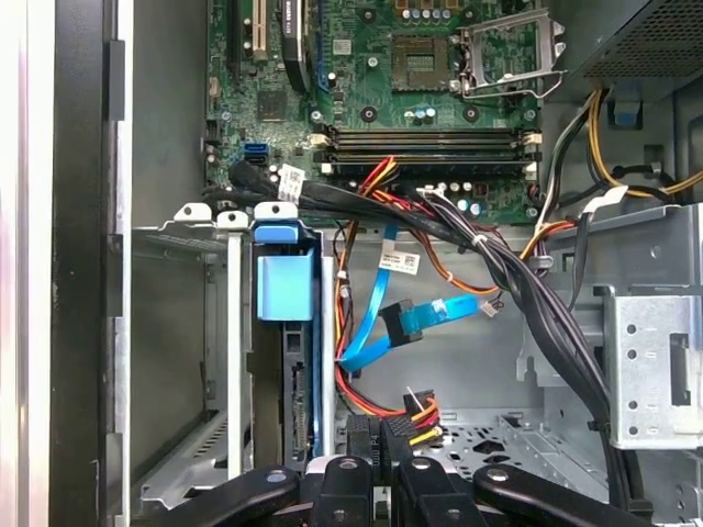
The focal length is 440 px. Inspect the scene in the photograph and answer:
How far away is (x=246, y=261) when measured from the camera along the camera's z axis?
7.31 inches

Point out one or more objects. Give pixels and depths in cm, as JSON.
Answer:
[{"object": "disk", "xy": [283, 298], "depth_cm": 17.7}]

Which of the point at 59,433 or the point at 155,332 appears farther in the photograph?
the point at 155,332

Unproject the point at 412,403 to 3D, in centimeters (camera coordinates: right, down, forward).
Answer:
(3.0, 6.5, 20.8)

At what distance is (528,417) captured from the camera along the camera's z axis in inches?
12.84

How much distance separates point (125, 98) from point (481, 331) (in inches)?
10.82

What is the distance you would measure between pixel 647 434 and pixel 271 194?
215mm

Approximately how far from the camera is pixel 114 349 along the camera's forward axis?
0.167 m

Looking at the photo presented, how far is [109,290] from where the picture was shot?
16.6 cm

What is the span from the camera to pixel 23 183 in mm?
340

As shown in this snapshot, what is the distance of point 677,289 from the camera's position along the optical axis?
0.599ft

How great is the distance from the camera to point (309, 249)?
0.619 feet

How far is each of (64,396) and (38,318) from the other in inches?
8.85

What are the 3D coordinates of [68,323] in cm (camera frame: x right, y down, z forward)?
(-10.4, 2.1, 16.1)

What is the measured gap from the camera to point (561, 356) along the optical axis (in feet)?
0.676

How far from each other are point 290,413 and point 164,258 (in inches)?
5.23

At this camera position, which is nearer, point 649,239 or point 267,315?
point 267,315

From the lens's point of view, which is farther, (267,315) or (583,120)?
(583,120)
